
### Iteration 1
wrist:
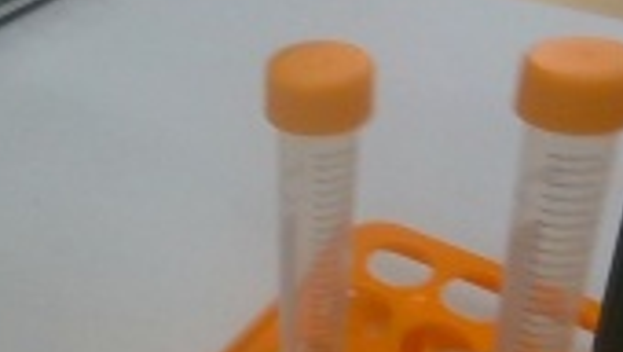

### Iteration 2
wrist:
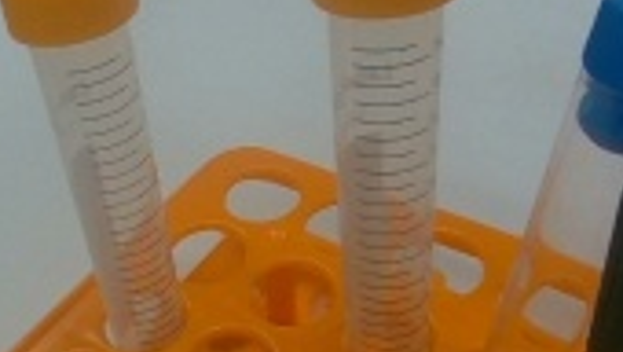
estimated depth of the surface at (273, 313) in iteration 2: 17.9cm.

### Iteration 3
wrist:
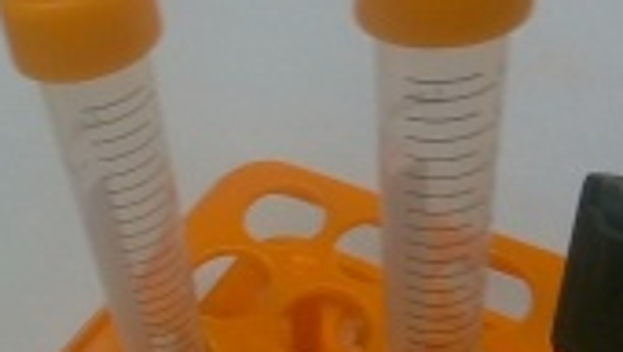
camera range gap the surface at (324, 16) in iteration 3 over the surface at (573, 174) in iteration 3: 7.0cm.

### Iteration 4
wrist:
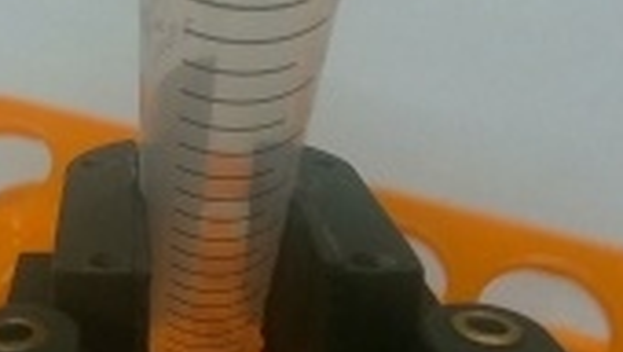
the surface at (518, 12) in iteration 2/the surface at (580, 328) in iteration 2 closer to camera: The surface at (580, 328) in iteration 2.

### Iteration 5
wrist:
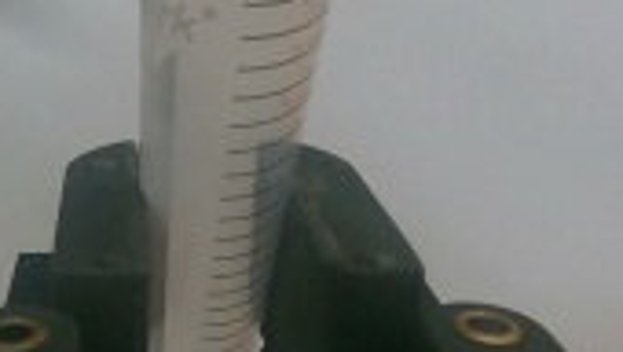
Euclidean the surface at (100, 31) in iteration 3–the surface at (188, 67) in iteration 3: 21.1cm.
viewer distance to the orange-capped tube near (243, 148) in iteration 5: 7.6cm.
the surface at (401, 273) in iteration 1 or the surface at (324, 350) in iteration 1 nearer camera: The surface at (324, 350) in iteration 1.
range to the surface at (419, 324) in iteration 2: 15.4cm.
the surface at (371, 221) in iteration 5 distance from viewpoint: 8.8cm.
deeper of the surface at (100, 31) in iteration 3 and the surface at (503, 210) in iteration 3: The surface at (503, 210) in iteration 3.
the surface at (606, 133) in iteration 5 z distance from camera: 29.1cm.
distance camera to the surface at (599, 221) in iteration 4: 19.1cm.
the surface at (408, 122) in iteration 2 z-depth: 12.9cm.
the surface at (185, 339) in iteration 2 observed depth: 16.3cm.
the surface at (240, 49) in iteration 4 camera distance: 6.8cm.
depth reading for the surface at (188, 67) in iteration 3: 30.7cm.
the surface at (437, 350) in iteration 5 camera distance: 7.4cm.
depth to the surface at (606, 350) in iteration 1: 9.3cm.
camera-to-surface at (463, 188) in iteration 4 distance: 19.5cm.
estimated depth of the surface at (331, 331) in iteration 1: 18.9cm.
